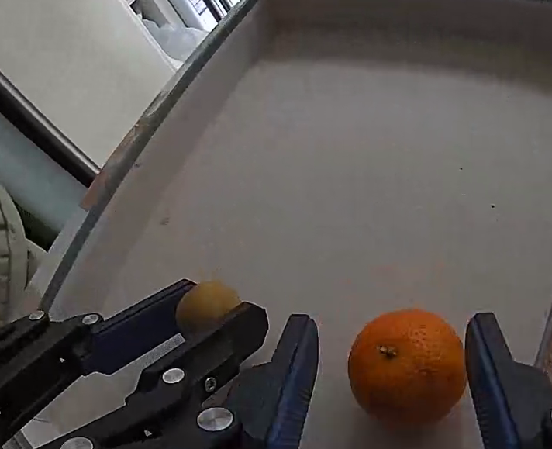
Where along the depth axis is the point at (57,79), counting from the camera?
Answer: The point at (57,79) sits about 0.756m away.
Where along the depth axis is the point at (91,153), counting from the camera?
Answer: The point at (91,153) sits about 0.867m away.
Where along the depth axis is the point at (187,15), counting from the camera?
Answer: The point at (187,15) sits about 1.239m away.
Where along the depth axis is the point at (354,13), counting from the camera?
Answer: The point at (354,13) sits about 0.252m away.
